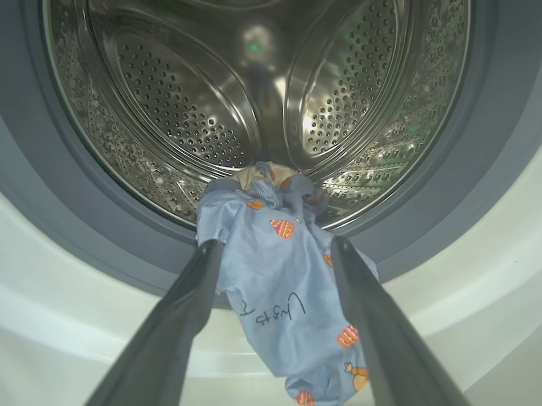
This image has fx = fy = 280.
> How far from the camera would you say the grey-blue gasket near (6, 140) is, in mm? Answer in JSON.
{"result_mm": 138}
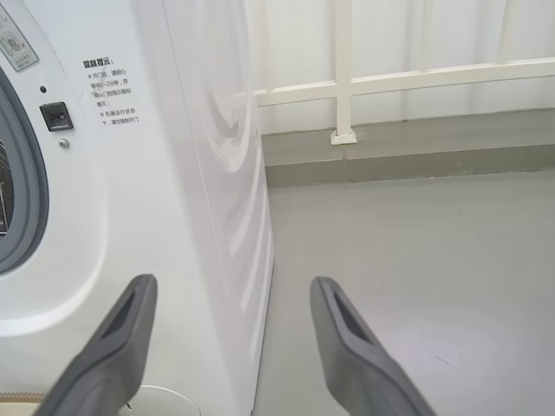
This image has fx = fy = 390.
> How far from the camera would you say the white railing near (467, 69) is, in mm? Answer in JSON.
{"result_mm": 1037}
